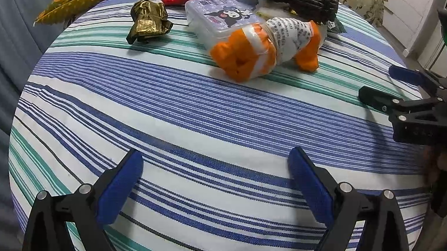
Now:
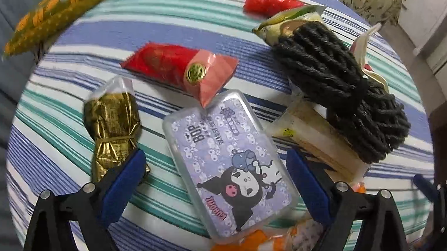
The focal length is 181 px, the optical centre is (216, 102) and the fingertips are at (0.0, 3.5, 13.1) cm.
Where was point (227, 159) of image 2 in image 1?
[220, 8]
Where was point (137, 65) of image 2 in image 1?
out of view
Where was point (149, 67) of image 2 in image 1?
out of view
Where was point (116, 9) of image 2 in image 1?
out of view
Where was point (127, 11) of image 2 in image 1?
out of view
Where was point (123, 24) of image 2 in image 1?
out of view
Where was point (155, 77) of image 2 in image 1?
[178, 1]
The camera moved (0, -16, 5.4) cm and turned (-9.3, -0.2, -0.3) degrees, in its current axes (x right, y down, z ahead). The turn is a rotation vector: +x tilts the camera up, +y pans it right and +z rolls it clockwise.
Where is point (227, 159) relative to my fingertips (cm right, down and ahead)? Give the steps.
In image 1: (220, 8)
Lens distortion: too large to triangulate
Depth ≈ 10.1 cm
Right of the camera ≈ 0.6 cm
Down from the camera ≈ 3.4 cm
From the fingertips = (right, down, depth) - fingertips = (0.6, 3.4, 10.1) - (0.0, 3.5, 13.1) = (0.6, -0.1, -3.0) cm
Would closing now pinch that exact spot? maybe
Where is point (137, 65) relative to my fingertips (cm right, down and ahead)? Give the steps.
In image 1: out of view, so can't triangulate
Depth ≈ 15.2 cm
Right of the camera ≈ -7.2 cm
Down from the camera ≈ -3.3 cm
From the fingertips = (right, down, depth) - fingertips = (-7.2, -3.3, 15.2) - (0.0, 3.5, 13.1) = (-7.2, -6.8, 2.1) cm
Would closing now pinch that exact spot? no
